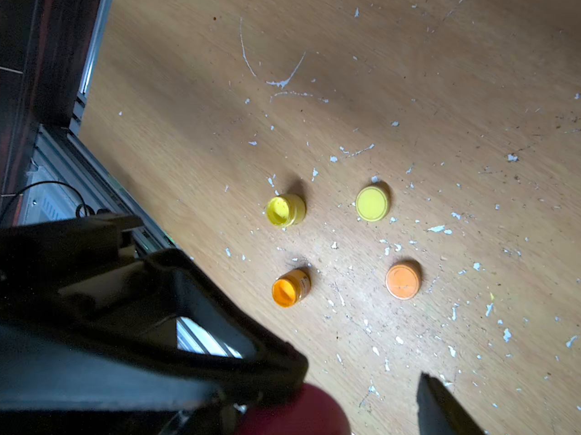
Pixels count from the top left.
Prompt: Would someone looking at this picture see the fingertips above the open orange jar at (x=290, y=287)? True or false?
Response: False.

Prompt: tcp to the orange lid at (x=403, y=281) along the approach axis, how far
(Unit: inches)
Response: The orange lid at (x=403, y=281) is 6.9 in ahead.

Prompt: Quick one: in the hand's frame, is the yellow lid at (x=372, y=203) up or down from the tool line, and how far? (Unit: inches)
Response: The up/down offset of the yellow lid at (x=372, y=203) from the tool axis, in the gripper frame, is 1.1 in down.

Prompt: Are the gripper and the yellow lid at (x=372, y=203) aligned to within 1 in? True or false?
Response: false

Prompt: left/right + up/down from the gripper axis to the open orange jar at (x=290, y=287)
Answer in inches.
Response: You'd move 1.3 in to the left and 4.5 in down.

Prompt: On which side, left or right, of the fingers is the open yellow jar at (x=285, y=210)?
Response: Left, as far as I can tell.

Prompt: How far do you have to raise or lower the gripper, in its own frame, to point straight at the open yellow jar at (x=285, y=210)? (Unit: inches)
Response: Move the gripper 1.8 in down.

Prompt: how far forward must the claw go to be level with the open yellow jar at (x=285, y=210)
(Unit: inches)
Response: Roughly 9.2 in ahead of the tips.

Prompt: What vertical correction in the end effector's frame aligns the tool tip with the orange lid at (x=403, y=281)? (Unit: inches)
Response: The gripper's vertical error to the orange lid at (x=403, y=281), expressed in its own frame, is 3.5 in down.

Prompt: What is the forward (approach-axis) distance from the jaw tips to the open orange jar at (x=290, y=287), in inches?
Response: Roughly 7.8 in ahead of the tips.

